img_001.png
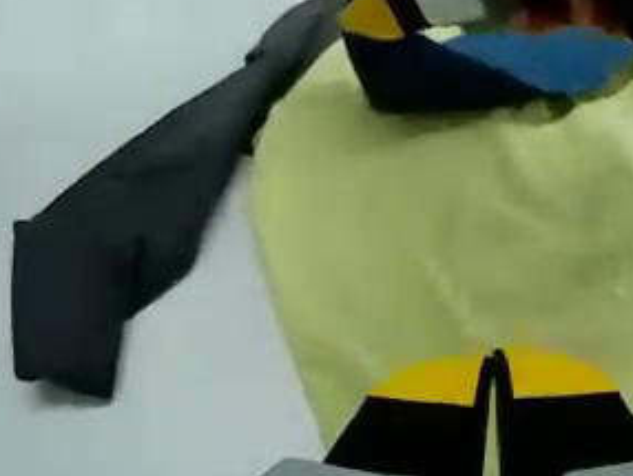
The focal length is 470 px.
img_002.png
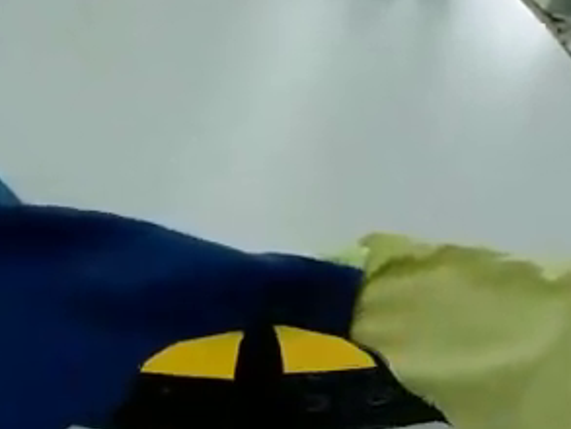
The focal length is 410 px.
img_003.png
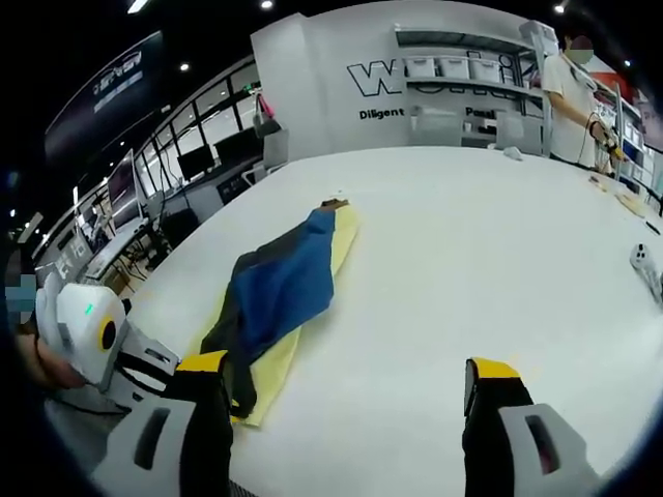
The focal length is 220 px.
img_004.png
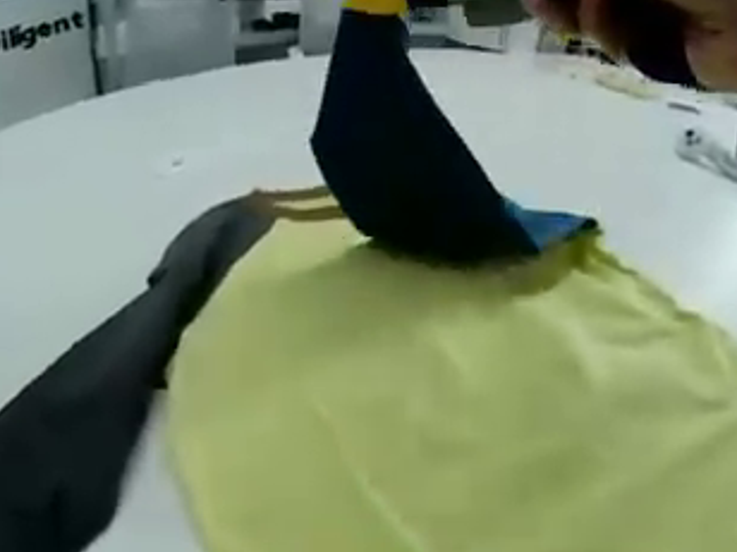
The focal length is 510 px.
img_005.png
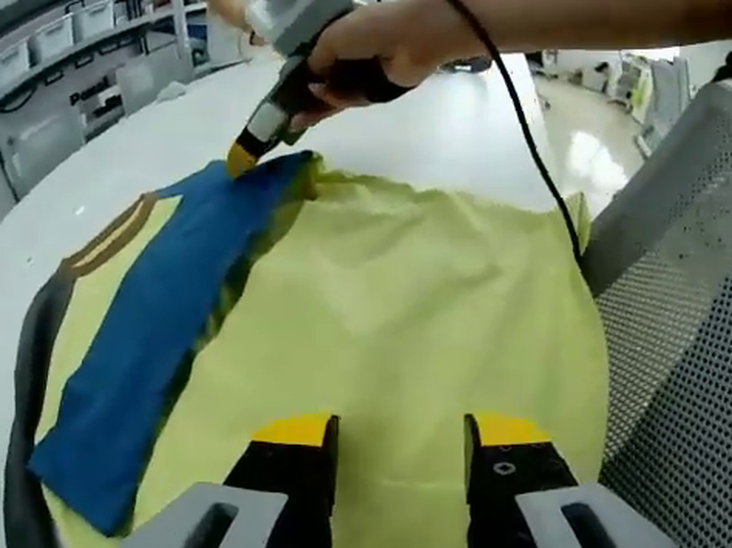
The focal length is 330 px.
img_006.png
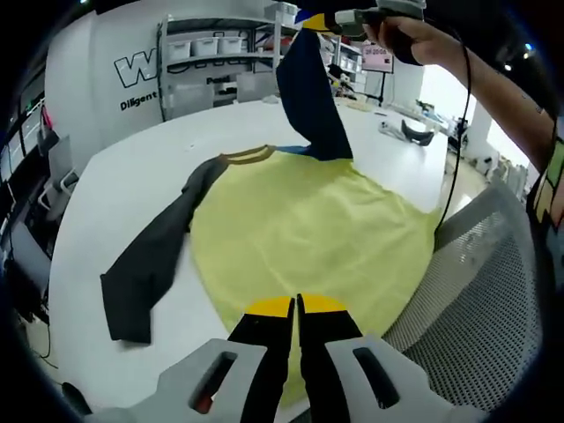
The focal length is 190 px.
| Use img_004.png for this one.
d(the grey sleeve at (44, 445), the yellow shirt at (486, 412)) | 23.1 cm. |
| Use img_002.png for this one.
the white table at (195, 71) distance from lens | 23.5 cm. |
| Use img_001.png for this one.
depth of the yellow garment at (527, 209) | 23.0 cm. |
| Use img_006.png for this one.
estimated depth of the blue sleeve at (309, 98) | 29.0 cm. |
